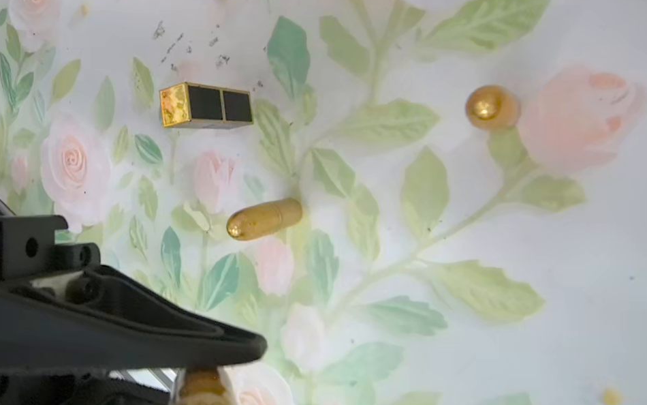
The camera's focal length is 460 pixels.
Question: Which of point (x=50, y=110) and point (x=361, y=308) is the camera farther from?
Answer: point (x=50, y=110)

Question: What distance separates point (x=174, y=256) from the camera?
Answer: 37.7 centimetres

Question: Point (x=219, y=359) or point (x=105, y=113), farther from camera?
Answer: point (x=105, y=113)

Question: Let me know the depth of point (x=587, y=249).
Answer: 27.3 centimetres

Question: How far off is point (x=332, y=219) from whoever took this picture?
Answer: 32.0 centimetres

Question: Estimate how far point (x=105, y=113) lies from point (x=332, y=219) in the physical scene.
Answer: 23.6 centimetres

